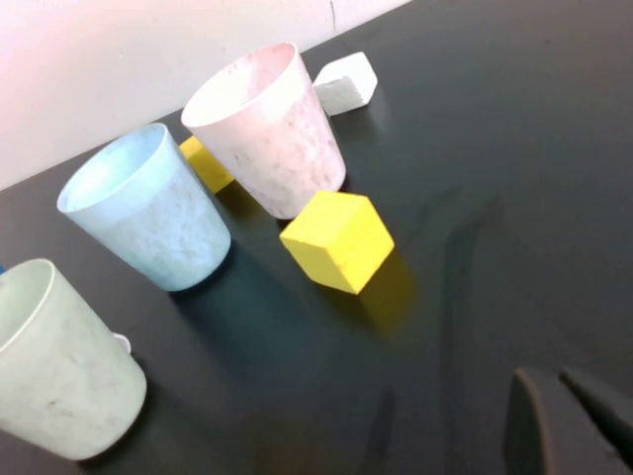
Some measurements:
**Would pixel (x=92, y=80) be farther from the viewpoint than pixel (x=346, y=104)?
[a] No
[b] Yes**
[b]

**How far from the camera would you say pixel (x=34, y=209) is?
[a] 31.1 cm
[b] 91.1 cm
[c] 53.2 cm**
[c]

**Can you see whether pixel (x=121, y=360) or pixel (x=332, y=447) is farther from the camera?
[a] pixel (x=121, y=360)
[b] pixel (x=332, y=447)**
[a]

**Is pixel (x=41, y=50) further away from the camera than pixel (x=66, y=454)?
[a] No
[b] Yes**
[b]

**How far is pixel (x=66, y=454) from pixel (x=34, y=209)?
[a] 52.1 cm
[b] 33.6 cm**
[b]

